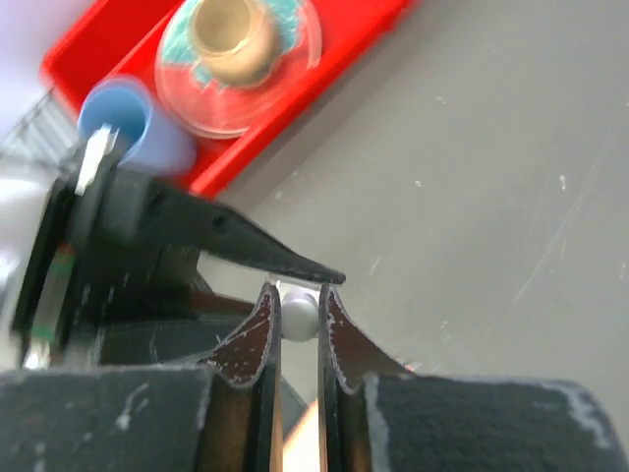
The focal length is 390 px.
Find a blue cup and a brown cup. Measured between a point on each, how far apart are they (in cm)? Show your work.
Blue cup: at (162, 151), depth ≈ 43.6 cm
Brown cup: at (234, 34), depth ≈ 46.1 cm
Offset in the image plane ≈ 16.6 cm
Depth offset = 46.1 − 43.6 = 2.5 cm
Distance = √(offset in the image plane² + depth offset²) = √(16.6² + 2.5²) = 16.8 cm
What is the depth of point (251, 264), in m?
0.161
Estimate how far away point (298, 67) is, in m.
0.488
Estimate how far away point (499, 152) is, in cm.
45.2
